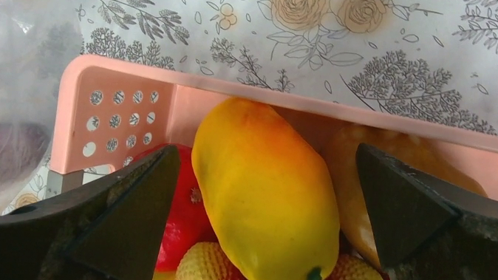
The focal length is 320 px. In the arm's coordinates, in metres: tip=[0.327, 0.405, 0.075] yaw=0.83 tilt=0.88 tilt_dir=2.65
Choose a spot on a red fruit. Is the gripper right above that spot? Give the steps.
Red fruit: pixel (188, 230)
Where the gripper would land: (267, 151)
Offset right in the picture ~ -0.044 m
Offset up in the picture ~ -0.043 m
Picture right, in the arm's axes = (cos(yaw), sin(yaw)) = (cos(0.83), sin(0.83)) = (0.675, 0.738)
Picture up, in the arm's axes = (-sin(yaw), cos(yaw)) = (-0.738, 0.675)
Move = offset right * picture right + offset up * picture up = -0.044 * (0.675, 0.738) + (-0.043) * (-0.738, 0.675) = (0.002, -0.061) m
Target = tip + move = (0.327, 0.405) + (0.002, -0.061) = (0.329, 0.344) m
Distance to move = sqrt(0.002**2 + (-0.061)**2) = 0.061 m
Lined up (within 0.02 m)? 0.061 >= 0.02, so no
